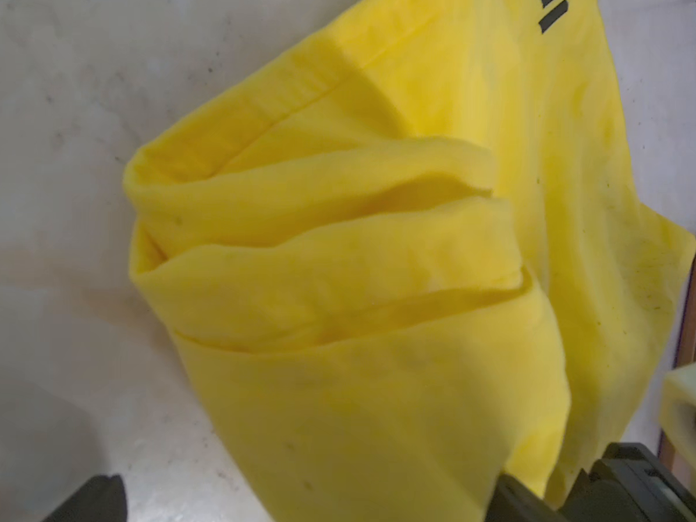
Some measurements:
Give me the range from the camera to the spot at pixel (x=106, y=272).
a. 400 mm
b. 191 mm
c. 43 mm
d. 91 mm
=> d. 91 mm
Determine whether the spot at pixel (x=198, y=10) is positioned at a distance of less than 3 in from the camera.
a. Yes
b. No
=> b. No
